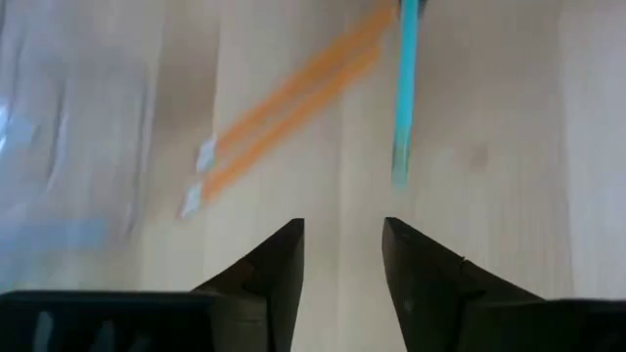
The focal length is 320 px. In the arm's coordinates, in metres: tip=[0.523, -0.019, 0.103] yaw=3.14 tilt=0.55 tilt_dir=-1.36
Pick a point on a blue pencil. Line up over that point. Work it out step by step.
Blue pencil: pixel (409, 18)
Where the gripper would land: (351, 237)
Offset right in the picture ≈ 0.045 m
Offset up in the picture ≈ 0.151 m
Picture right, in the arm's axes = (cos(yaw), sin(yaw)) = (cos(3.14), sin(3.14)) = (-1.000, 0.002)
Picture up, in the arm's axes = (-sin(yaw), cos(yaw)) = (-0.002, -1.000)
Move = offset right × picture right + offset up × picture up = 0.045 × (-1.000, 0.002) + 0.151 × (-0.002, -1.000) = (-0.045, -0.151) m
Goal = tip + move = (0.523, -0.019) + (-0.045, -0.151) = (0.478, -0.170) m
Length of the move = √((-0.045)² + (-0.151)²) = 0.158 m
Already lined up (within 0.02 m)? 0.158 ≥ 0.02, so no
